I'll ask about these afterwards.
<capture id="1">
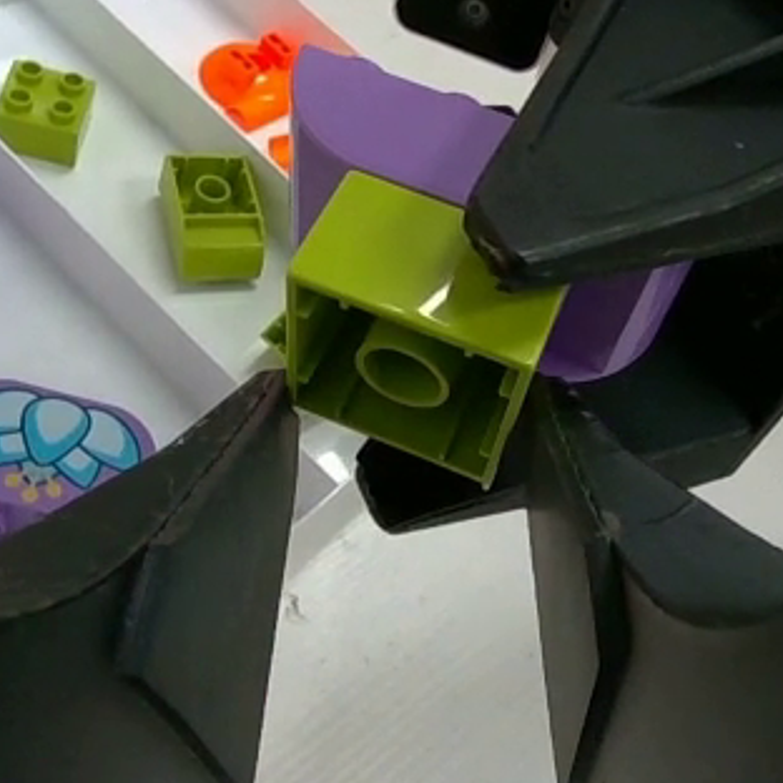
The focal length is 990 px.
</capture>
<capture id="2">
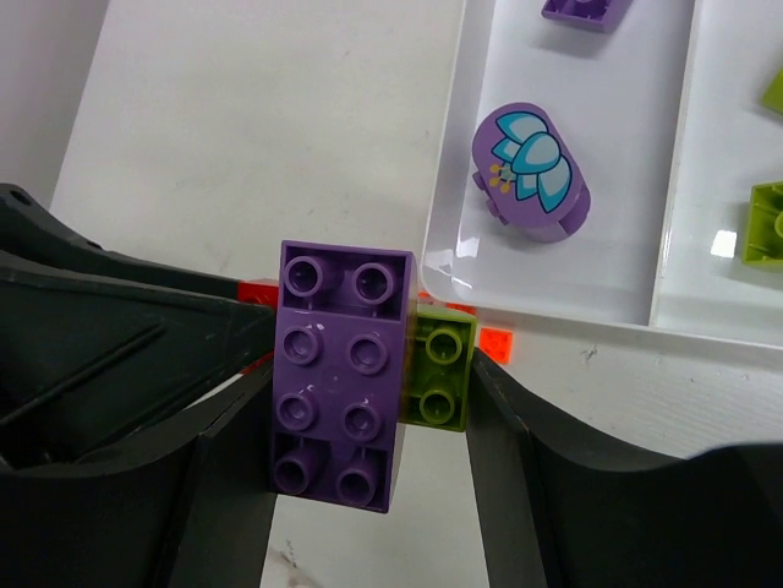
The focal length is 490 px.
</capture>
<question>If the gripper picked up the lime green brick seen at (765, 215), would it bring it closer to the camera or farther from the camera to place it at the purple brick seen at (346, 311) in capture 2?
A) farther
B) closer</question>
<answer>B</answer>
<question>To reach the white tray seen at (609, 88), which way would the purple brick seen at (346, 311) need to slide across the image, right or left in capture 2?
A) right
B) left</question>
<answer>A</answer>
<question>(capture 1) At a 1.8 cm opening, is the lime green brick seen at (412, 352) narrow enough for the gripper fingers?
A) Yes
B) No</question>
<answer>B</answer>
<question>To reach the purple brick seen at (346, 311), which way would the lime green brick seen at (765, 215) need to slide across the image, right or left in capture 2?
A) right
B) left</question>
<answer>B</answer>
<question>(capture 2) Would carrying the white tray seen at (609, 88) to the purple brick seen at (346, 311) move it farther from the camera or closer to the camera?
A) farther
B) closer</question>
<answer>B</answer>
